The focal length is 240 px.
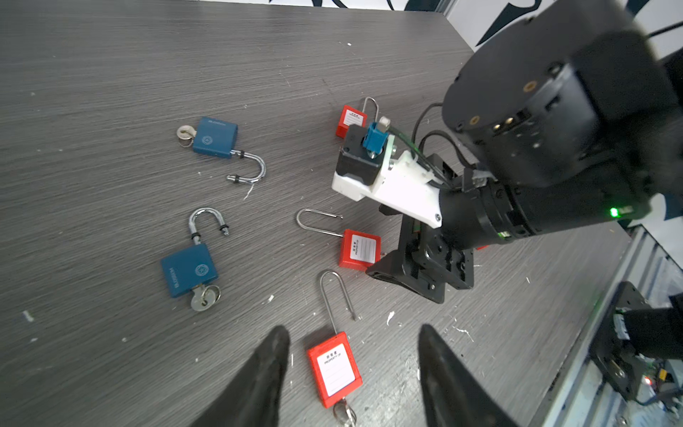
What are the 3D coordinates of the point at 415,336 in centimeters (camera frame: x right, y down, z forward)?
(7.5, 14.3, 27.6)

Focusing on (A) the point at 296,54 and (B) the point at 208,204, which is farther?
(A) the point at 296,54

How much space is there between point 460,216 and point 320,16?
1.626ft

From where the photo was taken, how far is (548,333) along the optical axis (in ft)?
1.116

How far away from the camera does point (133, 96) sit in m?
0.284

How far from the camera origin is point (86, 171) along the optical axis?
0.774ft

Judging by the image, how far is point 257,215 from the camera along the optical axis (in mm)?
274

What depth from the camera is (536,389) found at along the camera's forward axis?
299 mm

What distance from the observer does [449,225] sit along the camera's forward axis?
0.190 metres

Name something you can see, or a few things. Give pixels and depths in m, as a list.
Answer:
- grey wood-grain table [110, 74]: 0.286 m

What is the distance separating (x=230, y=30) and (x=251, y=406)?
476 mm

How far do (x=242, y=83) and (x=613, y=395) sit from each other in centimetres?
66.2

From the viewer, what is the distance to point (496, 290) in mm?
342

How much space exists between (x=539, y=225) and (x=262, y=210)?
257 millimetres

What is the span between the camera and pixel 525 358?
0.312 metres

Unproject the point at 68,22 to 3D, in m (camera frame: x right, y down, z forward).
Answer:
(-0.352, -0.211, 0.297)

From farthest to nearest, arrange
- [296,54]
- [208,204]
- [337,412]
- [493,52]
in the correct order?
[296,54] → [208,204] → [337,412] → [493,52]

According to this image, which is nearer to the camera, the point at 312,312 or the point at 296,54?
the point at 312,312
